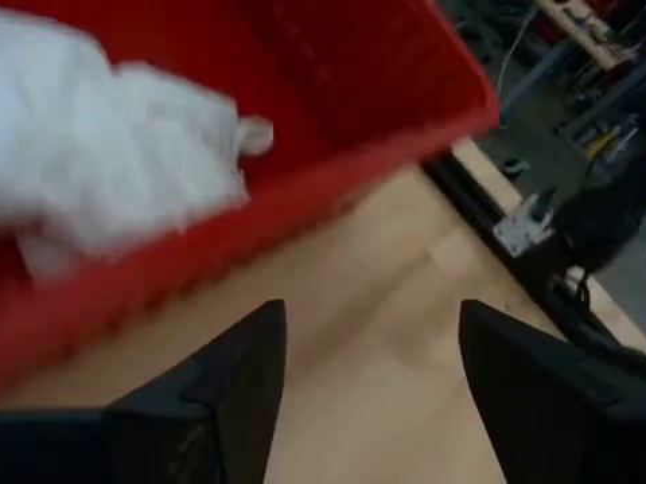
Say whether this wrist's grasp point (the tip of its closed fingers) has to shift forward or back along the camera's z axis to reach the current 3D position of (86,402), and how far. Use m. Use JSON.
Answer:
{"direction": "forward", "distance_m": 0.209}

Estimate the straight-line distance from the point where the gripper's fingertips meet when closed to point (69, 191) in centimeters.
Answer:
26.3

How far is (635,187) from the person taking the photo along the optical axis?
18.61 inches

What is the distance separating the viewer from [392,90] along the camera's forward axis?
1.520ft

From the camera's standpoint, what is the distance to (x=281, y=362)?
10.2cm

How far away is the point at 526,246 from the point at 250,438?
2.112ft

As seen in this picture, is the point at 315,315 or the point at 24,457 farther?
the point at 315,315

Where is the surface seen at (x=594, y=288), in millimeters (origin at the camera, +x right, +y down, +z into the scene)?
(457, 78, 710)

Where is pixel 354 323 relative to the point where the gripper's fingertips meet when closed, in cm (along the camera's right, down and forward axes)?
(1.9, 6.7, 35.6)

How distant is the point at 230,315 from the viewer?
406mm

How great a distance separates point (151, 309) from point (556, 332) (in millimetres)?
549

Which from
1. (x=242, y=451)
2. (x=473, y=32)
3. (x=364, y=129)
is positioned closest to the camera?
(x=242, y=451)

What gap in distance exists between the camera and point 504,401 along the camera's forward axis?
8.2cm

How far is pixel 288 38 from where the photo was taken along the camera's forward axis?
53.6 centimetres

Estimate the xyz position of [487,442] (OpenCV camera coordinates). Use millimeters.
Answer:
(178, 217, 457)

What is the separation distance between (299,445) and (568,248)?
453 millimetres

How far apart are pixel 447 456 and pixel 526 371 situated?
411 millimetres

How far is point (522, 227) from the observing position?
2.130 ft

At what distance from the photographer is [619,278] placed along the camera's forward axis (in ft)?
8.22

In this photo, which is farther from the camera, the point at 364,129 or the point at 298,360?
the point at 364,129

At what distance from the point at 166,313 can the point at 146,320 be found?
17 millimetres

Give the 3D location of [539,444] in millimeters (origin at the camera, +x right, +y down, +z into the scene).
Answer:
(36, 34, 71)

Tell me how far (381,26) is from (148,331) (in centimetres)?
37.1

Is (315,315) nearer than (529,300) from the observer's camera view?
Yes

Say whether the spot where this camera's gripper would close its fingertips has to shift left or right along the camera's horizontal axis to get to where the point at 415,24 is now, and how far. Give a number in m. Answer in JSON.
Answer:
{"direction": "right", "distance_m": 0.076}

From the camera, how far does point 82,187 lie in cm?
29.4

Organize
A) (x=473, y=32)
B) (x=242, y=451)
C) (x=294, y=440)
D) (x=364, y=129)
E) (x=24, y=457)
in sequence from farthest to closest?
(x=473, y=32) → (x=364, y=129) → (x=294, y=440) → (x=242, y=451) → (x=24, y=457)
